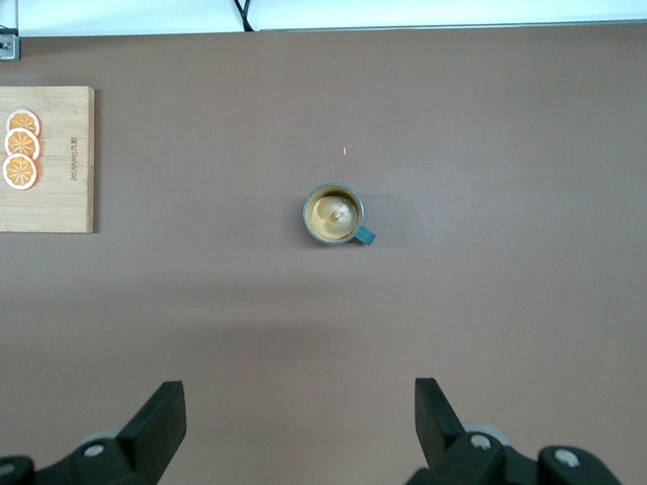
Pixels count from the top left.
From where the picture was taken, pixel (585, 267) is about 59.6 centimeters away.
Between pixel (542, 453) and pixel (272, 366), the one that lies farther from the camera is pixel (272, 366).
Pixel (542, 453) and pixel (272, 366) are 56.4 centimeters apart.
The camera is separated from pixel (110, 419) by 64.5 centimeters.
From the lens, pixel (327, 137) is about 61.9 centimeters away.
